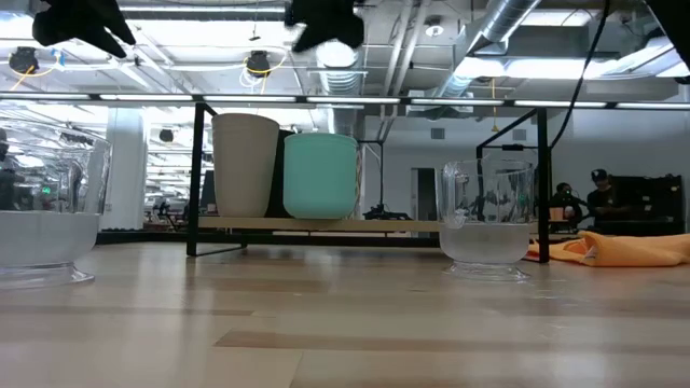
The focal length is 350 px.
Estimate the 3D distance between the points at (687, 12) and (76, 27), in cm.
71.4
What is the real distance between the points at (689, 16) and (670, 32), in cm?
2.5
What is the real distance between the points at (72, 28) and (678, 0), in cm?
70.8
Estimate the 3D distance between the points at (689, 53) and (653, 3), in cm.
6.8
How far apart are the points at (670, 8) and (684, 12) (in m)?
0.015
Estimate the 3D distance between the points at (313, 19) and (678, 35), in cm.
40.4
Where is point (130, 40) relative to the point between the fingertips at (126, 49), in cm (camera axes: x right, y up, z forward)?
1.3, 0.7, -1.1
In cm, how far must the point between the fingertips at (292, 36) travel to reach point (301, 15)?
3.2
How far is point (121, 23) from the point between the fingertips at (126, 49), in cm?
3.3
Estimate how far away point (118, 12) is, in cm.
45.4
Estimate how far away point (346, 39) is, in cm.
46.2
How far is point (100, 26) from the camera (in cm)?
47.9
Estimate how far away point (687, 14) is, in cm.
37.1
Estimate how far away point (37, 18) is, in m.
0.456
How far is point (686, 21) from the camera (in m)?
0.374
